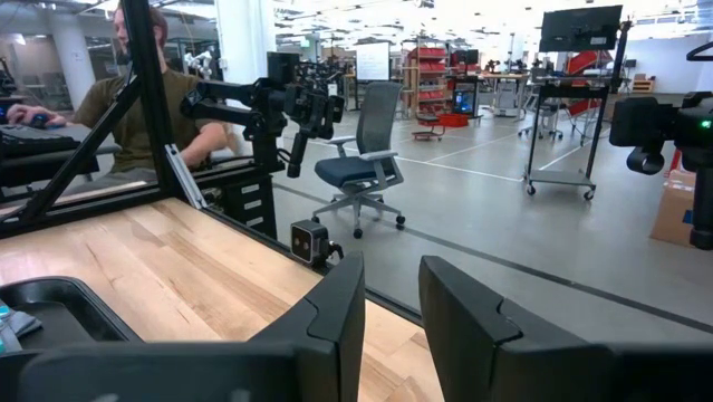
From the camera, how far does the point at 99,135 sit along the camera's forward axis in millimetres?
626

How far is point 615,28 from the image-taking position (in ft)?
8.084

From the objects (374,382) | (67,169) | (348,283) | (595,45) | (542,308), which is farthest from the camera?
(595,45)

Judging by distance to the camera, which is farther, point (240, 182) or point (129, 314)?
point (240, 182)

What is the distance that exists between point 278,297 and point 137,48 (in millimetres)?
529

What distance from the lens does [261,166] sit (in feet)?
2.769

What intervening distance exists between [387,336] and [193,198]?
49.1 cm

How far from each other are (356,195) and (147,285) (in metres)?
1.855

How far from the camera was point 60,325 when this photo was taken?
36.2 centimetres

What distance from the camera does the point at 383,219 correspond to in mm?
2459

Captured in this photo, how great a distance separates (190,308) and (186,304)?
0.039 feet

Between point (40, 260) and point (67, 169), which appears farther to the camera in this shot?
point (67, 169)

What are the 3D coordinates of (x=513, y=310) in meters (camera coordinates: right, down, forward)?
(0.030, 0.021, 0.069)

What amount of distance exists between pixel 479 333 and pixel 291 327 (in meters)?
0.034

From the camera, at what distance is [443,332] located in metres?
0.083

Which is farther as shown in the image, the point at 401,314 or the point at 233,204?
the point at 233,204

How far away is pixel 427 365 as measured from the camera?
313mm

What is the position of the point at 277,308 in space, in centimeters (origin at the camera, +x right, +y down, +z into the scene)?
(-8.6, 11.6, 39.0)

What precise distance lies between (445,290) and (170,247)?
532 millimetres

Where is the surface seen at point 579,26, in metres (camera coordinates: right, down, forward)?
(1.595, -1.247, 2.552)

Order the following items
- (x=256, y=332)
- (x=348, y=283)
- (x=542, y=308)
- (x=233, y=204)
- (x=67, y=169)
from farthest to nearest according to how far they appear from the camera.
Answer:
(x=542, y=308)
(x=233, y=204)
(x=67, y=169)
(x=256, y=332)
(x=348, y=283)

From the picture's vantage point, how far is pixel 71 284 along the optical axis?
1.295ft

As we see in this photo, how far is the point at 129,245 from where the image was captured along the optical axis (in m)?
0.534
